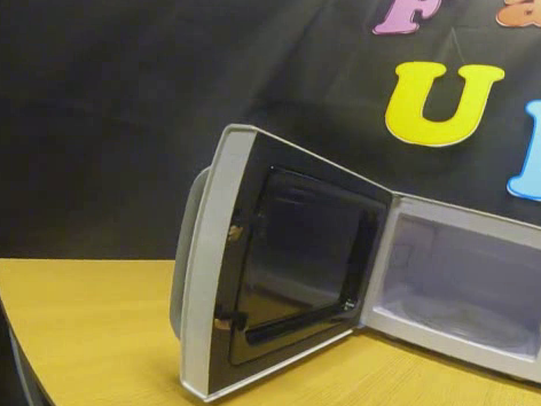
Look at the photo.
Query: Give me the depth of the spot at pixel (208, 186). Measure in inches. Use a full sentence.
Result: In camera coordinates, the spot at pixel (208, 186) has a depth of 10.6 in.
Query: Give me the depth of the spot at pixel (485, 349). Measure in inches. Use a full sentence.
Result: In camera coordinates, the spot at pixel (485, 349) has a depth of 14.8 in.
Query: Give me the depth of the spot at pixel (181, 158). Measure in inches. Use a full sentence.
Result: In camera coordinates, the spot at pixel (181, 158) has a depth of 42.9 in.
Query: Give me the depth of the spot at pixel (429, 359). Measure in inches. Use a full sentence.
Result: In camera coordinates, the spot at pixel (429, 359) has a depth of 16.9 in.
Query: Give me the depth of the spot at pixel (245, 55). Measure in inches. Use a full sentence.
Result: In camera coordinates, the spot at pixel (245, 55) has a depth of 45.3 in.
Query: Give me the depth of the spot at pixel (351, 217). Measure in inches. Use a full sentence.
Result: In camera coordinates, the spot at pixel (351, 217) has a depth of 16.7 in.
